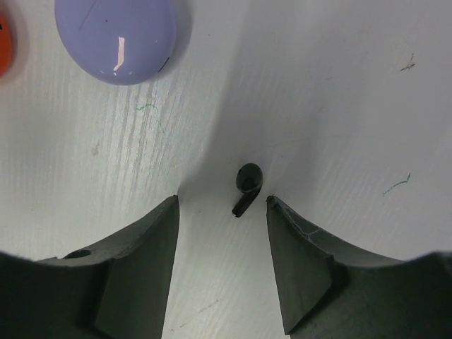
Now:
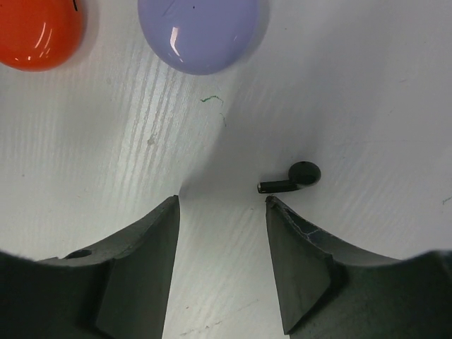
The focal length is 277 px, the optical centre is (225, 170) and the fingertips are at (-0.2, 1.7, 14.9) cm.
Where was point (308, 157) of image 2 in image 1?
[251, 159]
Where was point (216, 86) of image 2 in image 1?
[149, 94]
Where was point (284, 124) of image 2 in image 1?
[221, 128]
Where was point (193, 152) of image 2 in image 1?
[136, 160]
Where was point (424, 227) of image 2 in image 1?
[370, 219]
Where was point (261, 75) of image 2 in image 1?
[192, 80]
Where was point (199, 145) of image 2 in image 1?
[140, 153]
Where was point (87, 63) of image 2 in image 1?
[23, 79]
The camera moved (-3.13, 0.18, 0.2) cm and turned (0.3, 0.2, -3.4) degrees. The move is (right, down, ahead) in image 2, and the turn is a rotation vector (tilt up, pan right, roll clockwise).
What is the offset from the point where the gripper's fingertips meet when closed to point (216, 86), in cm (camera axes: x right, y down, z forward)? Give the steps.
Match in image 1: (149, 94)
Lens distortion: small
Corrected for the turn = (149, 94) rotated by (-0.3, -0.2, 3.4) degrees = (153, 91)
Parallax in x = 153 - 216 = -63 px
Pixels from centre = 153 - 225 = -72 px
Depth = (focal length · move right - pixels from centre · move ahead) / parallax = (277 · (-3.13) - (-72) · 0.2) / (-63) = (-867.01 - (-14.4)) / (-63) = -852.61 / (-63) = 13.5 cm
Right of the camera = (x - centre x) · depth / focal length = (216 - 225) · 13.5 / 277 = -0.4 cm
Down from the camera = (y - centre y) · depth / focal length = (86 - 170) · 13.5 / 277 = -4.1 cm
Offset = (right, down, depth) - fingertips = (-0.4, -4.1, 13.5) - (-0.2, 1.7, 14.9) = (-0.2, -5.8, -1.4) cm
Between the fingers? no
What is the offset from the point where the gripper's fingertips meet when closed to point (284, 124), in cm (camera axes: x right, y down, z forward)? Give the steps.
Match in image 1: (221, 128)
Lens distortion: small
Corrected for the turn = (221, 128) rotated by (-0.3, -0.2, 3.4) degrees = (222, 129)
Parallax in x = 222 - 284 = -62 px
Pixels from centre = 222 - 225 = -3 px
Depth = (focal length · move right - pixels from centre · move ahead) / parallax = (277 · (-3.13) - (-3) · 0.2) / (-62) = (-867.01 - (-0.6)) / (-62) = -866.41 / (-62) = 14.0 cm
Right of the camera = (x - centre x) · depth / focal length = (284 - 225) · 14.0 / 277 = 3.0 cm
Down from the camera = (y - centre y) · depth / focal length = (124 - 170) · 14.0 / 277 = -2.3 cm
Offset = (right, down, depth) - fingertips = (3.0, -2.3, 14.0) - (-0.2, 1.7, 14.9) = (3.2, -4.0, -0.9) cm
Between the fingers? no
